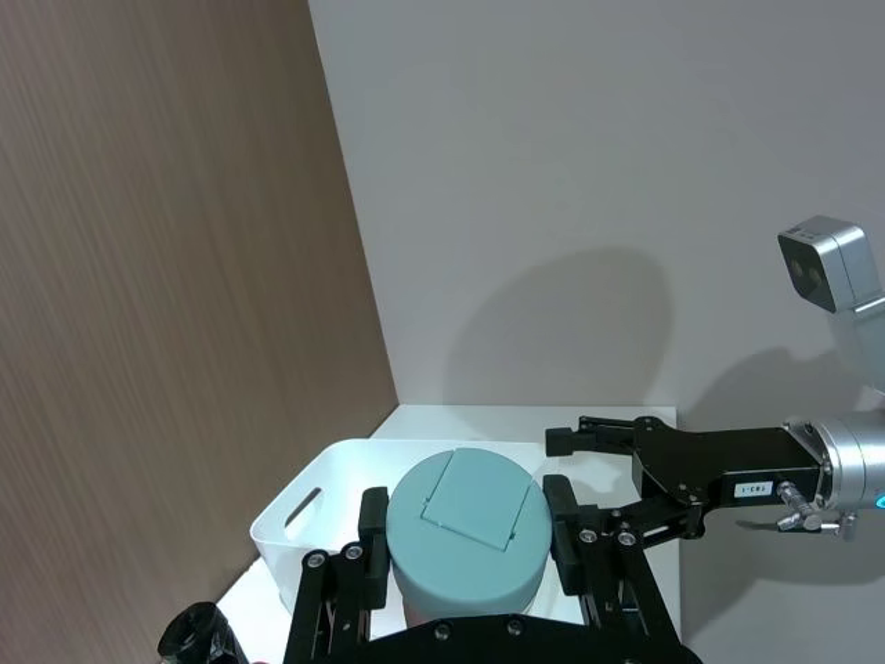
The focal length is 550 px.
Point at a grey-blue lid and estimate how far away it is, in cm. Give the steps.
Position in the image: (463, 531)
Edge pixels: (387, 542), (549, 522)
Size in the image = √((549 - 387)² + (542 - 522)²) = 163 px
Physical size ≈ 4.9 cm
Distance = focal length × physical size / size in the image = 550 × 4.9 / 163 = 16.5 cm
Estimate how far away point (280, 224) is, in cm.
75.1
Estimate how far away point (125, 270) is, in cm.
54.1
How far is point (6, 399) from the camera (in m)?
0.440
